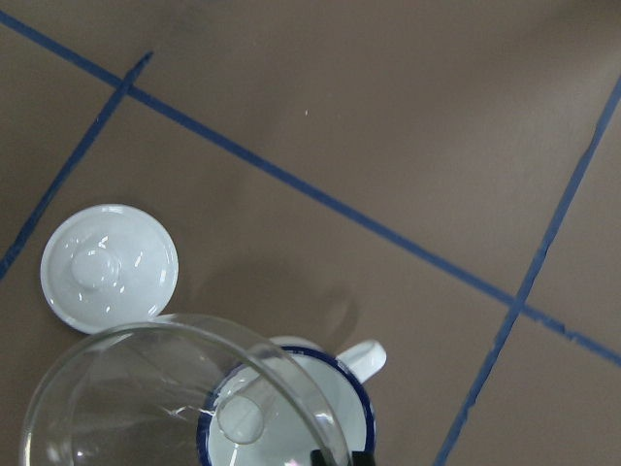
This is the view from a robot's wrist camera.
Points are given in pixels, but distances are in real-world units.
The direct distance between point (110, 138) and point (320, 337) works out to 24.8 centimeters.
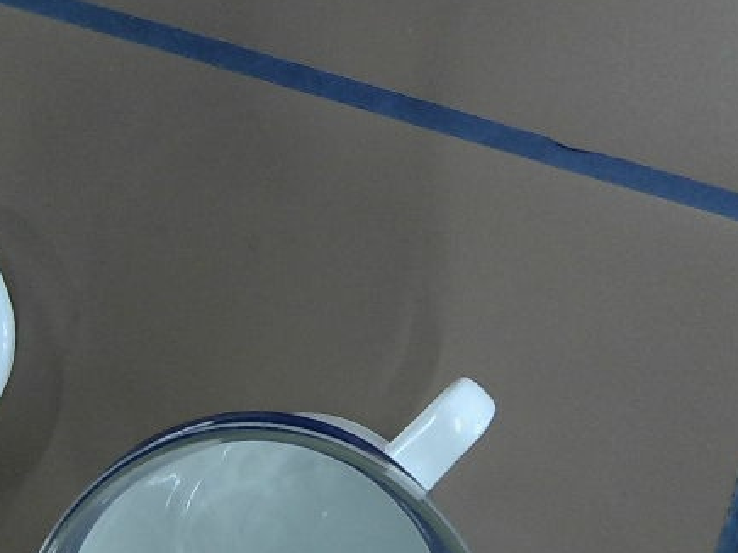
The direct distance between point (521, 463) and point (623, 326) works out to 6.4 centimeters.
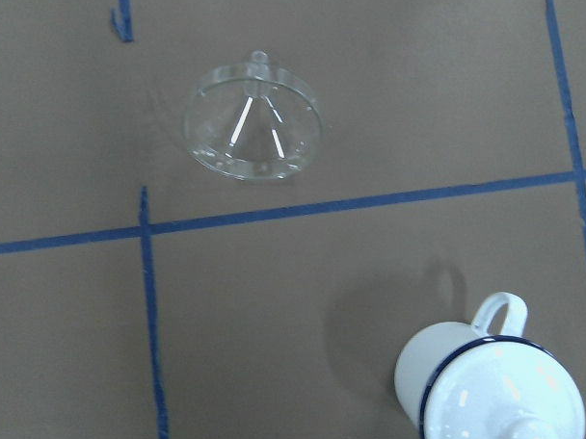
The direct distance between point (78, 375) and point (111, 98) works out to 23.1 centimeters.
